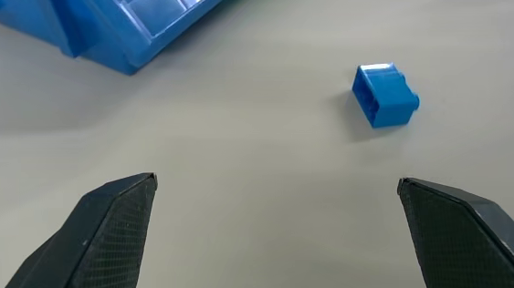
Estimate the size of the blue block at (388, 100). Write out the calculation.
Actual size ≈ 3.6 cm
Edge pixels: (368, 65), (402, 125)
Size in pixels = √((402 − 368)² + (125 − 65)²) = 69 px
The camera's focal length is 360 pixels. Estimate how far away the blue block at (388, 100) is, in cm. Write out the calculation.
Distance from the camera = focal length × actual size / size in pixels = 360 × 3.6 / 69 = 18.8 cm
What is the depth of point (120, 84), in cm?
20.0
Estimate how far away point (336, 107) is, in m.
0.189
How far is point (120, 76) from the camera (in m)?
0.205
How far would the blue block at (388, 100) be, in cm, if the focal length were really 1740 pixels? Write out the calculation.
Distance from the camera = focal length × actual size / size in pixels = 1740 × 3.6 / 69 = 90.8 cm
